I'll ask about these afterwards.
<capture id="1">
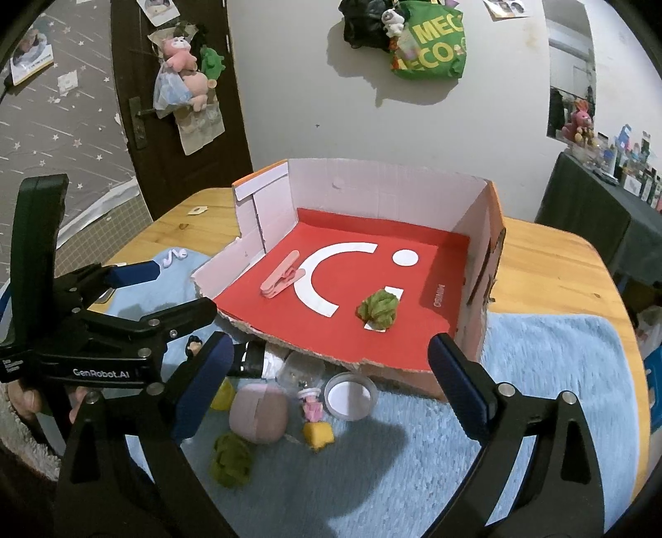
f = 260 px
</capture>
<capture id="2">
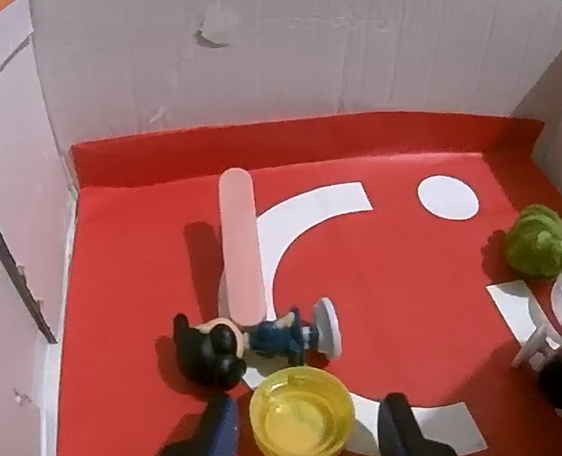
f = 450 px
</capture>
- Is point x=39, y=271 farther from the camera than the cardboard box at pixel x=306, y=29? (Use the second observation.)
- No
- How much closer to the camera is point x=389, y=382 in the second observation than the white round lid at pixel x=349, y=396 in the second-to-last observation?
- 49 millimetres
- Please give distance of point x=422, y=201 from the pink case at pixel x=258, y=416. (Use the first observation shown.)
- 288 millimetres
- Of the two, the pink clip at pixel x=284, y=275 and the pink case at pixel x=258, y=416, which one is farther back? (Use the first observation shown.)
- The pink clip
